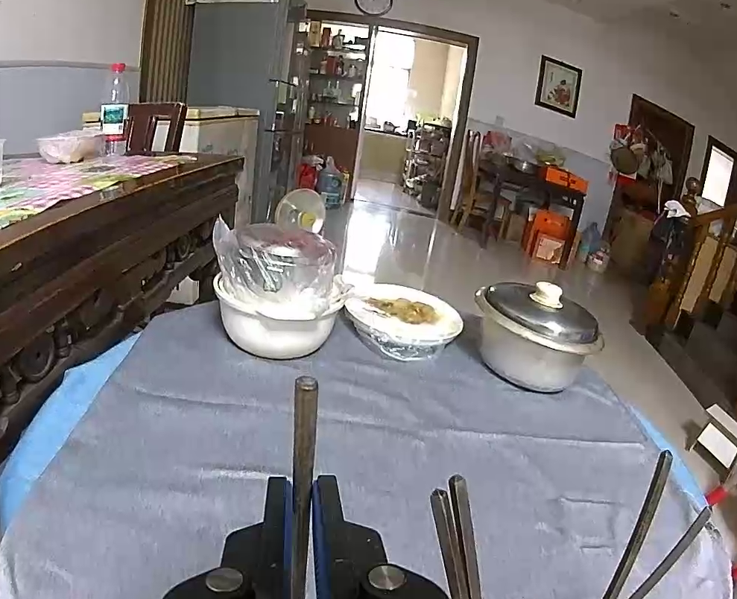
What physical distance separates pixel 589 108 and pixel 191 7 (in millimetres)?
3969

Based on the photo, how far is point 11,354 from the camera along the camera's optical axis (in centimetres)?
35.0

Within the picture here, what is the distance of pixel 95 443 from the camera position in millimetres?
383

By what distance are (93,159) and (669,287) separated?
3450 millimetres

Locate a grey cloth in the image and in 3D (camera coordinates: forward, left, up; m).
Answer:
(443, 442), at (0.506, -0.090, -0.162)

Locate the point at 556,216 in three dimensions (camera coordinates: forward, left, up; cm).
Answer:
(412.8, -182.2, 84.2)

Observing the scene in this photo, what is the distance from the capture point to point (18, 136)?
4.239 feet

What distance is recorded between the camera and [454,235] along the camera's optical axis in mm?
4275

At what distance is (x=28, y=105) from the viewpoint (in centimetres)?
131.2

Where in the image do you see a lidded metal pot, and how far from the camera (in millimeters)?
[539,328], 623 millimeters

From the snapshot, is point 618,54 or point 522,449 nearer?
point 522,449

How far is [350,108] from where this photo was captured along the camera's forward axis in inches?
178.79

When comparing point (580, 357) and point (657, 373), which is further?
point (657, 373)

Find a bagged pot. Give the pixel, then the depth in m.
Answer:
[276, 302], 0.558 m

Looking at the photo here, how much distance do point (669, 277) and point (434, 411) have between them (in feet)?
10.35

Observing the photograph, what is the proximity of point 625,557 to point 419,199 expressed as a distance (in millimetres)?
5155

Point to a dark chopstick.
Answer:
[302, 450]

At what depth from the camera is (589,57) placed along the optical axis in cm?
406.0

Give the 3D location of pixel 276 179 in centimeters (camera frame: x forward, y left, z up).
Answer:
(321.5, 63.8, 88.9)

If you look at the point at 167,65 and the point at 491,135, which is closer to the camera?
the point at 167,65

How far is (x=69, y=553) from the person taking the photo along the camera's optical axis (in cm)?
26.5
